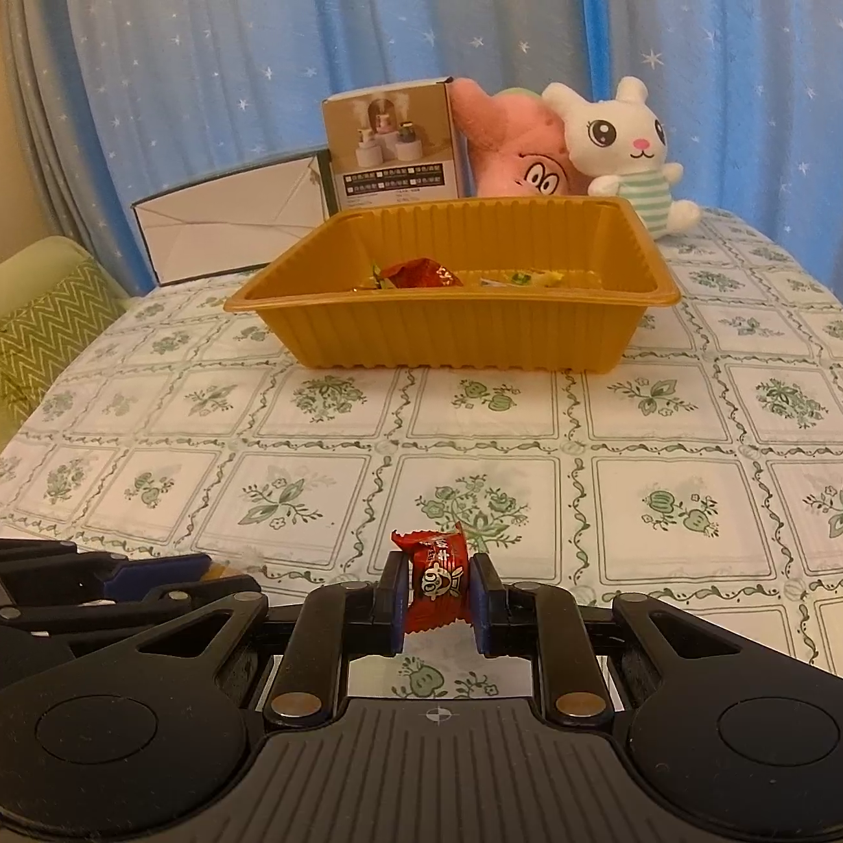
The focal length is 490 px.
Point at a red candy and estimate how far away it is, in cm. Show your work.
Position in the image: (437, 554)
Edge pixels: (428, 531), (441, 626)
Size in pixels = √((441 − 428)² + (626 − 531)²) = 96 px
Physical size ≈ 2.9 cm
Depth = focal length × physical size / size in pixels = 490 × 2.9 / 96 = 14.8 cm
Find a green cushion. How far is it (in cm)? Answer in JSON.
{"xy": [26, 346], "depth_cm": 82.9}
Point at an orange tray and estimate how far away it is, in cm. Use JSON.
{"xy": [556, 329], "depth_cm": 26.0}
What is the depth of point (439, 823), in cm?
3.8
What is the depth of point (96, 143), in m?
0.882
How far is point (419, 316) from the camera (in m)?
0.271
